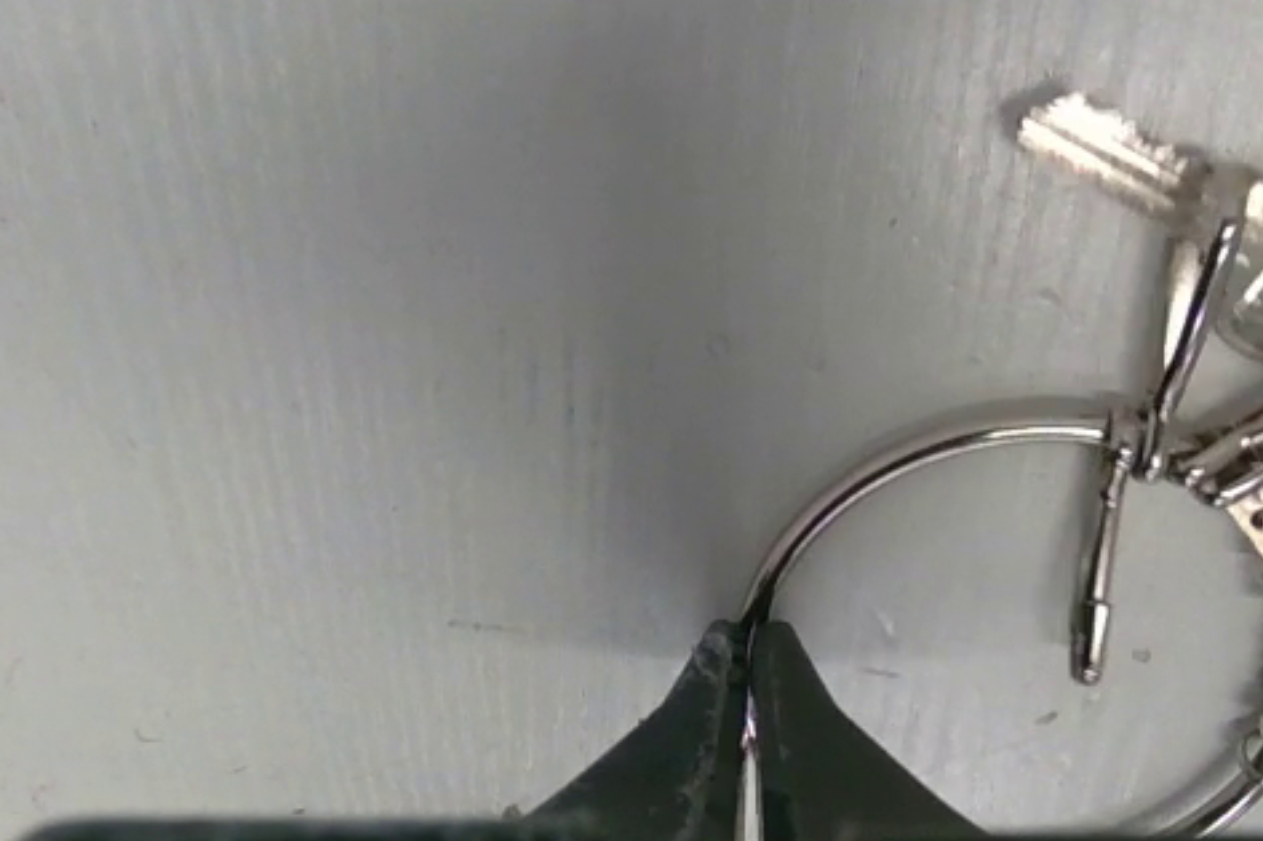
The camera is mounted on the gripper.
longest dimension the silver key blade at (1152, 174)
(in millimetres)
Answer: 22 mm
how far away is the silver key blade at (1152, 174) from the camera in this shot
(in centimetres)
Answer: 12.0 cm
